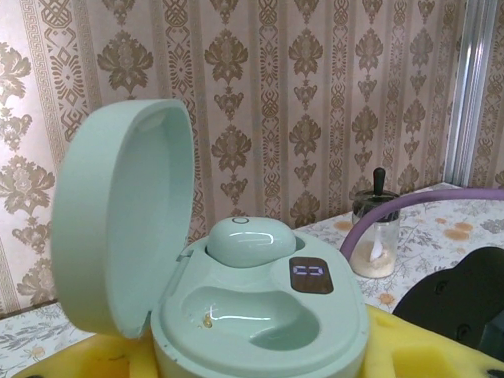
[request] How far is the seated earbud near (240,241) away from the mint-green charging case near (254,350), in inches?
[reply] ~1.2 inches
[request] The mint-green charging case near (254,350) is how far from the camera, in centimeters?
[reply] ~5.8 centimeters
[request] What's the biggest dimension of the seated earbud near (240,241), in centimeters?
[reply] ~2.0 centimeters
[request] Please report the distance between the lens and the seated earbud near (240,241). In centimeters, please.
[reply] ~8.7 centimeters
